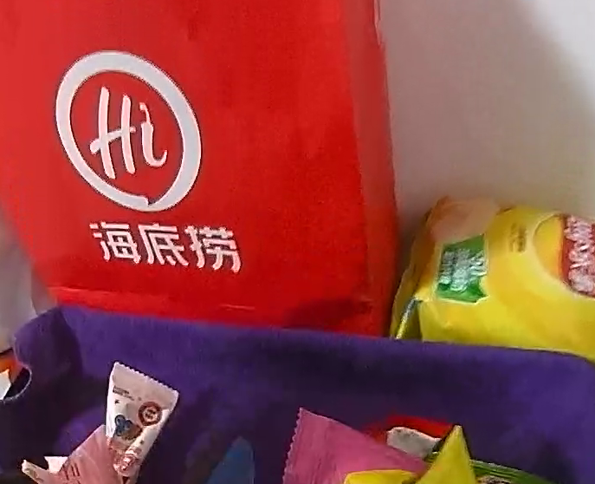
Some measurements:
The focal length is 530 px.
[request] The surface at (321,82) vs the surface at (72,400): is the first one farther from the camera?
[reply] no
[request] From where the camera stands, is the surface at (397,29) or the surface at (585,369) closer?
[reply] the surface at (585,369)
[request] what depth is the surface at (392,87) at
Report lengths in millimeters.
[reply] 308 mm
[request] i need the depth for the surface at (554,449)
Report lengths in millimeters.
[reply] 214 mm
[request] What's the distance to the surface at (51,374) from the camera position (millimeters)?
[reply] 304 mm
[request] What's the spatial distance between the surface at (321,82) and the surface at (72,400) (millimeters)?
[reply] 248 mm
